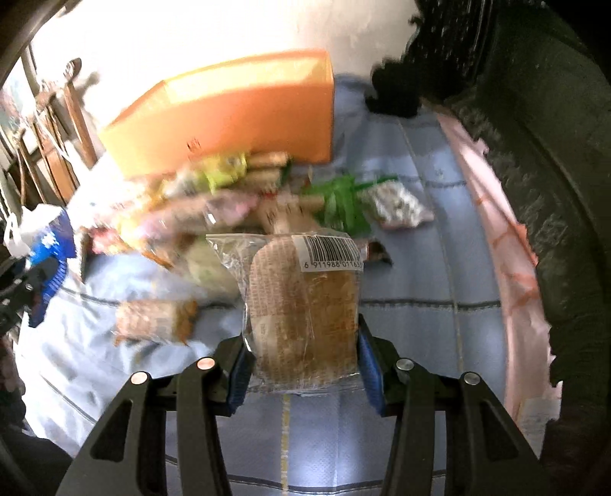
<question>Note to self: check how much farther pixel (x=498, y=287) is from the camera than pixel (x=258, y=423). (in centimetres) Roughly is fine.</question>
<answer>4 cm.</answer>
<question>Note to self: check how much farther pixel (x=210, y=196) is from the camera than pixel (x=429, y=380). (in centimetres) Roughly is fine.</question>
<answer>12 cm.</answer>
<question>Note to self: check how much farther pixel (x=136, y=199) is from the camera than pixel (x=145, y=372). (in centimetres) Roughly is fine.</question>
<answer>16 cm.</answer>
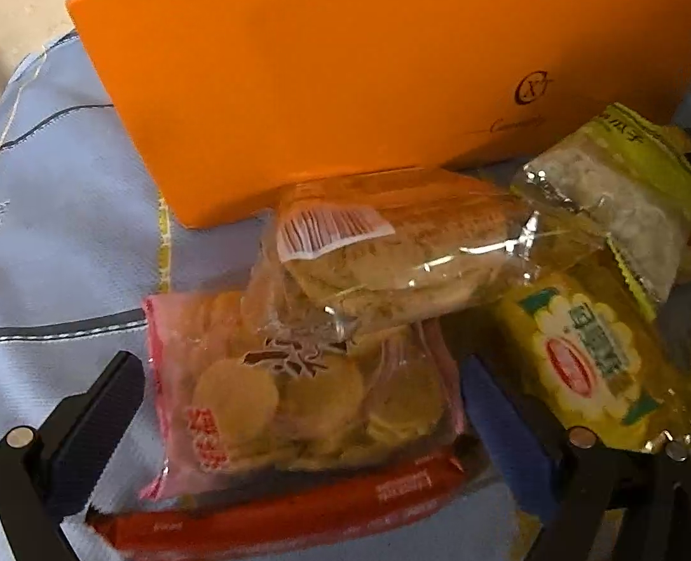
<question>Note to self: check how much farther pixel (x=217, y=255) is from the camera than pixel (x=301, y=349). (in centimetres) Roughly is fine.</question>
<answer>5 cm.</answer>
